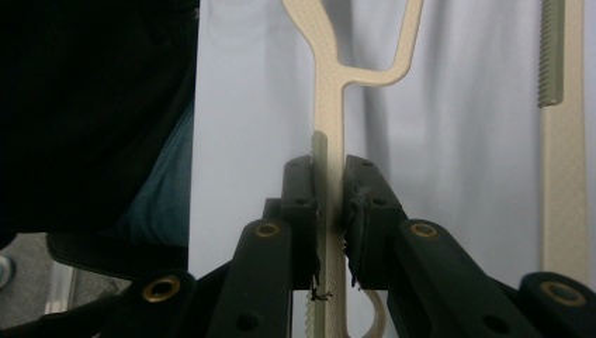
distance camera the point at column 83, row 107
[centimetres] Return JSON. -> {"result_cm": 22.9}
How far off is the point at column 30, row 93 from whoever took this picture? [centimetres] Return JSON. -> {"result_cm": 20.6}
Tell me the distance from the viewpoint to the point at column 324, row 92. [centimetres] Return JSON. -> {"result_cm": 10.5}
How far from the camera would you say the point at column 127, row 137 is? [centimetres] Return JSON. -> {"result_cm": 25.7}
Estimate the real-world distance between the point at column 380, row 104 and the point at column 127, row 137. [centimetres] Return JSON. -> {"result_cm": 21.1}
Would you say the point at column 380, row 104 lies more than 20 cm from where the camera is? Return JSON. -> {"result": false}
